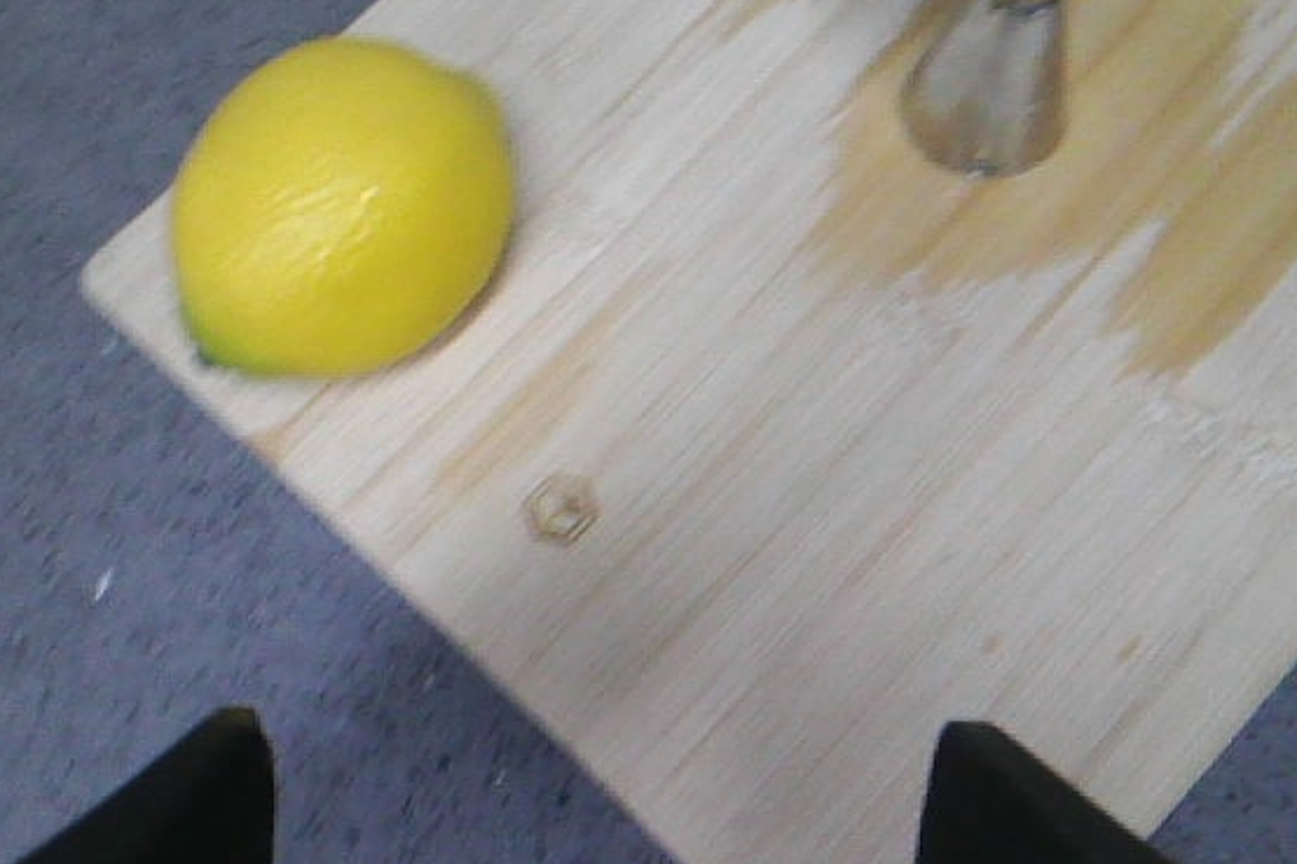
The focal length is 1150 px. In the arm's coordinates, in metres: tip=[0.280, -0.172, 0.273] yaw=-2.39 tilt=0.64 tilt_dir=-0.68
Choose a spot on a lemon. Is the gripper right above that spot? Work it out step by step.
Lemon: at (347, 188)
Where the gripper would land: (644, 798)
Gap right in the picture ~ -0.060 m
Gap up in the picture ~ 0.115 m
Picture right, in the arm's axes = (cos(yaw), sin(yaw)) = (cos(-2.39), sin(-2.39)) = (-0.731, -0.683)
Picture up, in the arm's axes = (-sin(yaw), cos(yaw)) = (0.683, -0.731)
Move = gap right * picture right + gap up * picture up = -0.060 * (-0.731, -0.683) + 0.115 * (0.683, -0.731) = (0.122, -0.043) m
Target = tip + move = (0.280, -0.172) + (0.122, -0.043) = (0.402, -0.215) m
Length of the move = sqrt(0.122**2 + (-0.043)**2) = 0.129 m
Lined up (within 0.02 m)? 0.129 >= 0.02, so no
